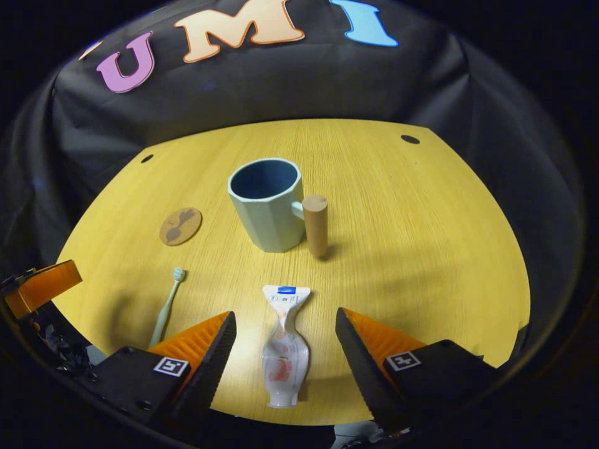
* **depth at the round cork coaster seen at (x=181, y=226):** 26.9 centimetres
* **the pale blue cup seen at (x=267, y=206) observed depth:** 17.0 centimetres
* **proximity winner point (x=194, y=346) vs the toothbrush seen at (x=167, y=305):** point (x=194, y=346)
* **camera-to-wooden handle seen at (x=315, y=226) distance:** 16.8 centimetres
